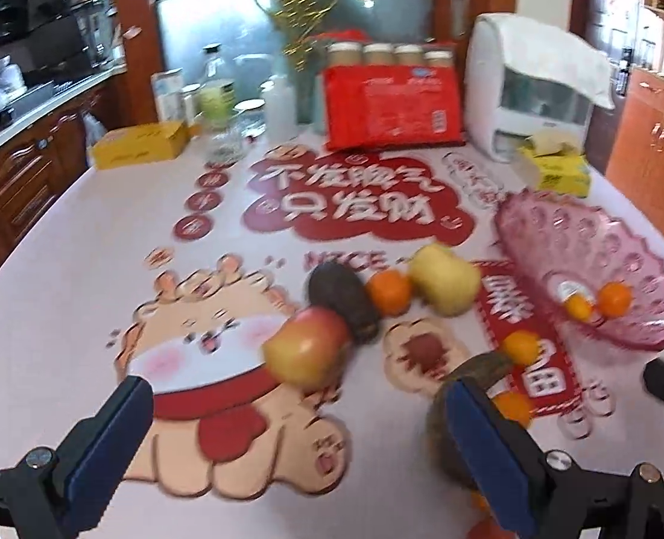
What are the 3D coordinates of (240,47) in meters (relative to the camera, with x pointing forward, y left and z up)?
(0.686, 0.186, 0.486)

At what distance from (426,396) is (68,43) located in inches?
93.58

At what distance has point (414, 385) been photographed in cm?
29.9

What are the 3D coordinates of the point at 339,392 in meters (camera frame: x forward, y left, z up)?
(0.292, -0.007, -0.100)

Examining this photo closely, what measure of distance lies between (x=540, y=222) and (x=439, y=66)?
0.38 meters

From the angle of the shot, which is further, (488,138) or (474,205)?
(488,138)

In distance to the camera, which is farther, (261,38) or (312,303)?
(261,38)

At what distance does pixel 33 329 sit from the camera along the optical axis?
312 mm

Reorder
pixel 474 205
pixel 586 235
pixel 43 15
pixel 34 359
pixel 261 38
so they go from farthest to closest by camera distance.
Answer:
pixel 43 15 → pixel 261 38 → pixel 474 205 → pixel 586 235 → pixel 34 359

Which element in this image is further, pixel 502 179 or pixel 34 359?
pixel 502 179

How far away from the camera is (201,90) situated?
633 millimetres

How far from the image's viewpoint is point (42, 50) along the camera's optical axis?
1397mm

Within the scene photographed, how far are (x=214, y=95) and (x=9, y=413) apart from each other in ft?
2.05

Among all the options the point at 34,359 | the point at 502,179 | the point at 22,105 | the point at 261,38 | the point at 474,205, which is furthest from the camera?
the point at 22,105

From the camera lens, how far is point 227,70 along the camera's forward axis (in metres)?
0.64

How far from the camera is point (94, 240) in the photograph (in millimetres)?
436

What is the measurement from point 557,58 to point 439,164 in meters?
0.33

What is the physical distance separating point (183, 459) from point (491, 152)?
709 millimetres

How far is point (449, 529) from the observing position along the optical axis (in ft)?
0.67

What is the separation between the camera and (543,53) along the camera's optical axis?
508 millimetres

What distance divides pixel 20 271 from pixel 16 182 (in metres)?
1.12

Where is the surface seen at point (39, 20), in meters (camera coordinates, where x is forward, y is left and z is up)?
(1.296, 1.676, 1.523)

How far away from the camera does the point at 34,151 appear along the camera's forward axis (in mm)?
1153
